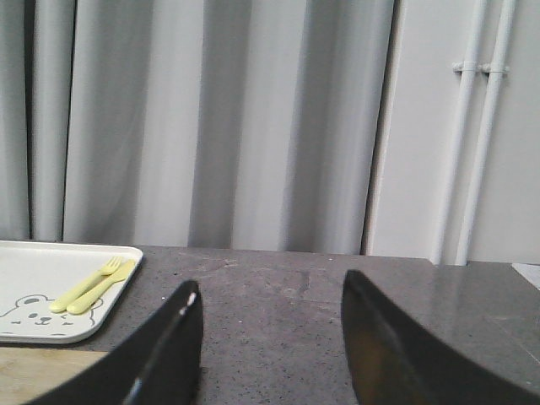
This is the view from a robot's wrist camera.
Up or down from the gripper's aim in the wrist cam: how far to the wooden cutting board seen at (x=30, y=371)? Use a full sentence. Relative to where the jaws point in the wrist view, the wooden cutting board is 0.217 m down.
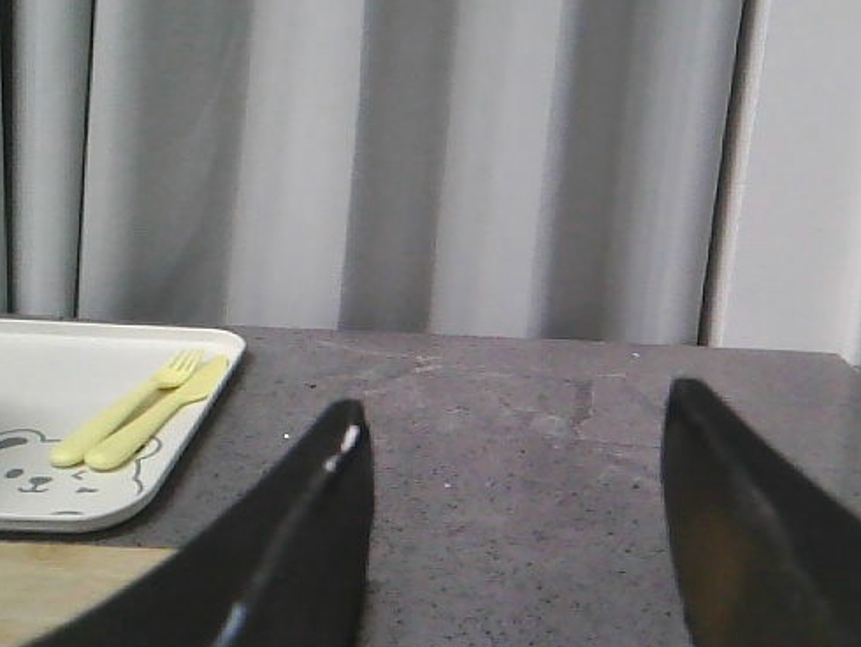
Up or down from the gripper's aim in the wrist cam: how far to the wooden cutting board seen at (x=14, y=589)? Use a full sentence. Relative to where the jaws point in the wrist view, the wooden cutting board is 0.216 m down.
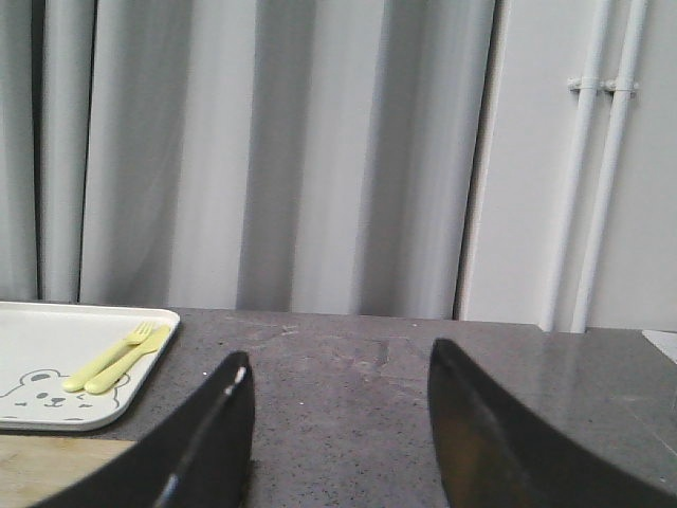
Up or down from the gripper's aim in the wrist cam: how far to the wooden cutting board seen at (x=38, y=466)? Use a full sentence. Relative to where the jaws point in the wrist view, the wooden cutting board is 0.217 m down.
